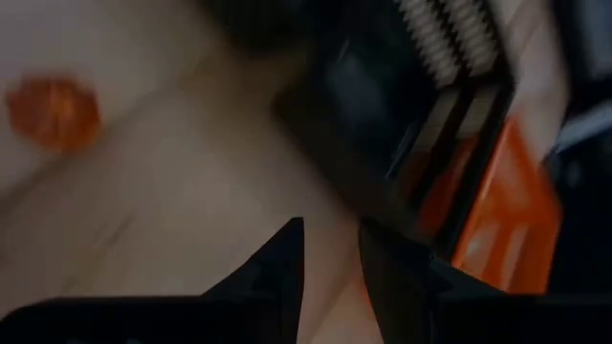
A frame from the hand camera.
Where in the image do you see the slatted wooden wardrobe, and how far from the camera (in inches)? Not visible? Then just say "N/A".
N/A
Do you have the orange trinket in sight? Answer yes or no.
yes
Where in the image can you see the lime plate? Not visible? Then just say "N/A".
N/A
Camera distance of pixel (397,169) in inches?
7.9in
